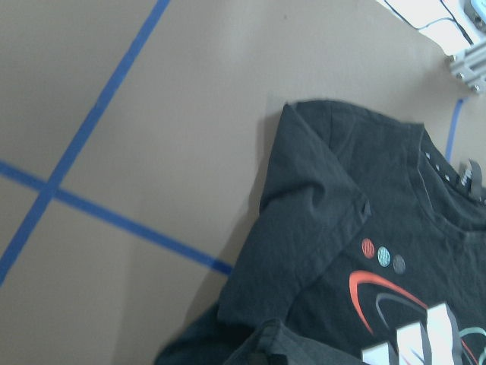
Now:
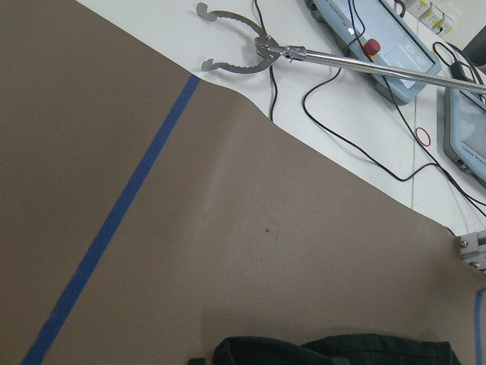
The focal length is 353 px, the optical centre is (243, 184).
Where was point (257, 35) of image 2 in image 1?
out of view
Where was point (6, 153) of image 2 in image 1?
out of view
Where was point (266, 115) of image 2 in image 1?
out of view
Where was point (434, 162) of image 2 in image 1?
[451, 17]
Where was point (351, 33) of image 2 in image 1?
out of view
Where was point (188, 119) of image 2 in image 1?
out of view
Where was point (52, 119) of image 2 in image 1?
out of view
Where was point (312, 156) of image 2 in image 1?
out of view
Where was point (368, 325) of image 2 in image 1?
[359, 101]
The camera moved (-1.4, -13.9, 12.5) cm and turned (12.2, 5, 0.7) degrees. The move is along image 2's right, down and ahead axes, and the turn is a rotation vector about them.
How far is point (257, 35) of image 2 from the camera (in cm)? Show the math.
In image 1: out of view, so can't triangulate
Depth ≈ 58.6 cm
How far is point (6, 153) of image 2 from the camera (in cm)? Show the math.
In image 1: out of view, so can't triangulate
Depth ≈ 24.6 cm
